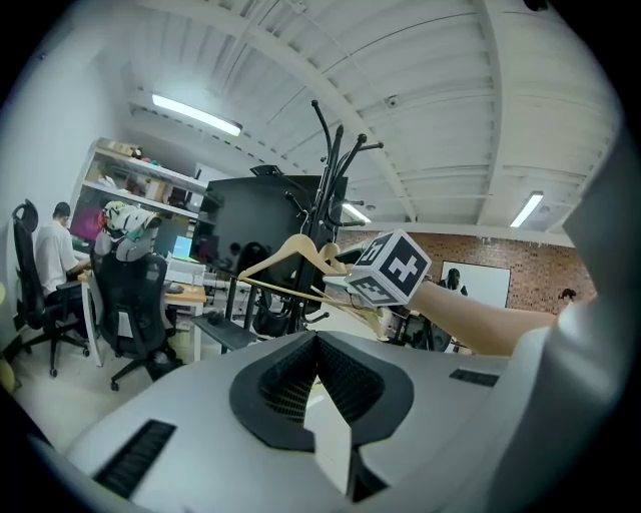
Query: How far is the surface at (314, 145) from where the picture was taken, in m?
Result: 2.060 m
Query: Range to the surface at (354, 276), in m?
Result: 0.188 m
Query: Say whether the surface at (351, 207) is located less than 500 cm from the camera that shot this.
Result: yes
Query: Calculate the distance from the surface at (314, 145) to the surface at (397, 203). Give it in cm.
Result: 231.6 cm
